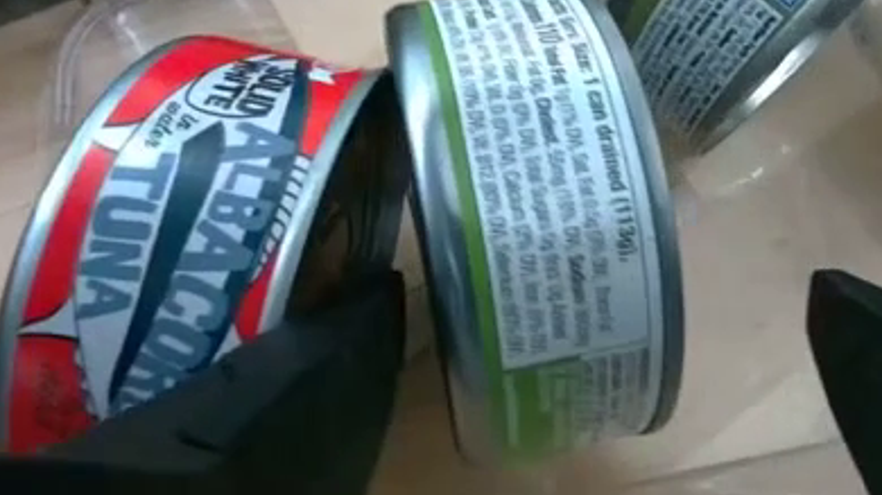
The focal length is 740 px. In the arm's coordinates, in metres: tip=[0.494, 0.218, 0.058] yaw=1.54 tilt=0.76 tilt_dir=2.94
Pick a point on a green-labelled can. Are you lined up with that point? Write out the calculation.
Green-labelled can: at (539, 209)
Where the gripper would land if lowered vertically: (612, 297)
Error right in the picture ~ -0.014 m
Error up in the picture ~ 0.006 m
Picture right, in the arm's axes = (cos(yaw), sin(yaw)) = (cos(1.54), sin(1.54)) = (0.031, 1.000)
Picture up, in the arm's axes = (-sin(yaw), cos(yaw)) = (-1.000, 0.031)
Move = error right * picture right + error up * picture up = -0.014 * (0.031, 1.000) + 0.006 * (-1.000, 0.031) = (-0.006, -0.014) m
Target = tip + move = (0.494, 0.218) + (-0.006, -0.014) = (0.488, 0.204) m
Length of the move = sqrt((-0.006)**2 + (-0.014)**2) = 0.015 m
Lined up (within 0.02 m)? 0.015 < 0.02, so yes
